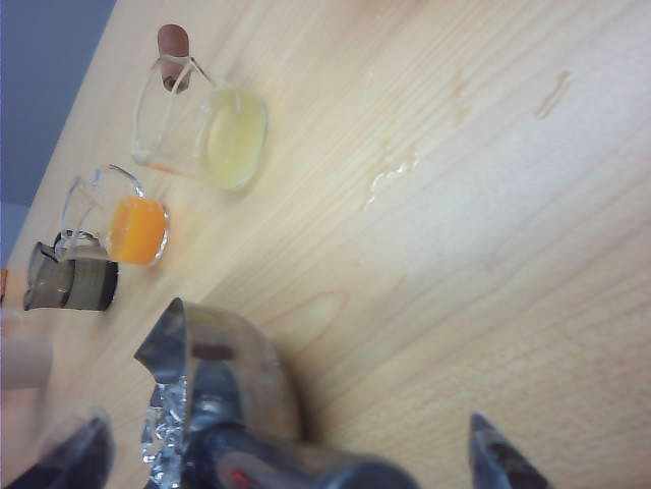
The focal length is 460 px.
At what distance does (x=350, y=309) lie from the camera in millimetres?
184

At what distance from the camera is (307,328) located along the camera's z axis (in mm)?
203

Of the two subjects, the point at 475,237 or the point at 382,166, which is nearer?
the point at 475,237

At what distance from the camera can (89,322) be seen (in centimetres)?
46.0

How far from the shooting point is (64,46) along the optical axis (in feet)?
5.484

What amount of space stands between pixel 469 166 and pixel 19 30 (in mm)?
1942

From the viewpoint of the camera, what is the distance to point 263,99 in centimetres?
26.8

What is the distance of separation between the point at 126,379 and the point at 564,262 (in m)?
0.333

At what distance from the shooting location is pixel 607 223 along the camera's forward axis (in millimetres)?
119

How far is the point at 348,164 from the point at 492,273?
8.5 cm

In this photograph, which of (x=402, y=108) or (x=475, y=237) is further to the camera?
(x=402, y=108)

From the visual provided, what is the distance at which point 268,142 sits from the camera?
25.5 centimetres

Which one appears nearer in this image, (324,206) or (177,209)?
(324,206)

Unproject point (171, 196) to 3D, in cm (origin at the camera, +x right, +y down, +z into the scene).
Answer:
(-12.1, -3.6, 35.1)

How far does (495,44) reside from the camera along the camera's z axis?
0.504 ft

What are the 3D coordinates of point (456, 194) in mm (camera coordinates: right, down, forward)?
(42, -16, 156)

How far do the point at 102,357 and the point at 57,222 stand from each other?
1.139 feet
